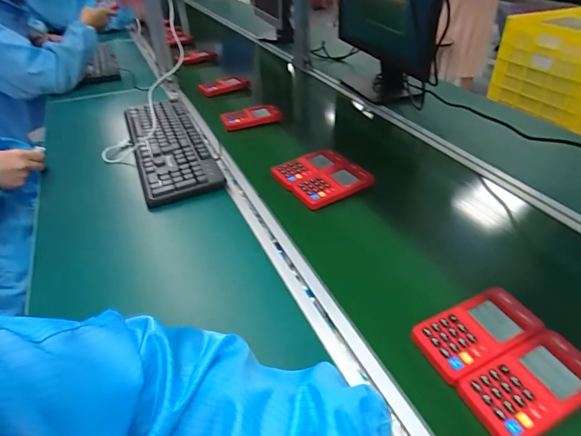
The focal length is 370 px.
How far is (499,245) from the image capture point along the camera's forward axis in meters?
0.94

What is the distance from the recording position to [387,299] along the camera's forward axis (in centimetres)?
127.6

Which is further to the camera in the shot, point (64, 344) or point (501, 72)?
point (501, 72)

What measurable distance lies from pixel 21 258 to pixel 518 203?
1022 millimetres

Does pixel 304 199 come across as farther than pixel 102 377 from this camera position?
Yes

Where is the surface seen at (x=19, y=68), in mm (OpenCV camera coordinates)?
(-764, -425, 1099)

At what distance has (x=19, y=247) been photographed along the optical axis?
2.404 ft

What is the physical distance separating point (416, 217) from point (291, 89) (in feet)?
2.25

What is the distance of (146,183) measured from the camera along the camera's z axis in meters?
0.66

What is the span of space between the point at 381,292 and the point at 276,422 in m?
1.05

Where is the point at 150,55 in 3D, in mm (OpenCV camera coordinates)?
(-593, -695, 1618)

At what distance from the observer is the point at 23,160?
2.363 feet

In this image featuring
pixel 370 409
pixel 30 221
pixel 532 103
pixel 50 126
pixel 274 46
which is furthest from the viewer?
pixel 274 46

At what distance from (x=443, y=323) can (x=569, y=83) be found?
1344 millimetres

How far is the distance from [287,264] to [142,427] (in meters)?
0.28

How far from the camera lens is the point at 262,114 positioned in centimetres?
94.2

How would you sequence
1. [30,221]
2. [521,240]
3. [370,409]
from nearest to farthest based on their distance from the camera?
[370,409], [30,221], [521,240]

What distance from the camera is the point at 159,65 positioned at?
1515mm

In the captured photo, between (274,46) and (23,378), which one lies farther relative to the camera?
(274,46)

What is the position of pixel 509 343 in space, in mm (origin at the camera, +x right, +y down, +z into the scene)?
(237, 135, 388)

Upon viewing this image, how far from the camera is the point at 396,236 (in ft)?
3.83

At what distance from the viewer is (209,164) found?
2.433 ft

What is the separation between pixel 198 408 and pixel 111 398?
0.06 metres
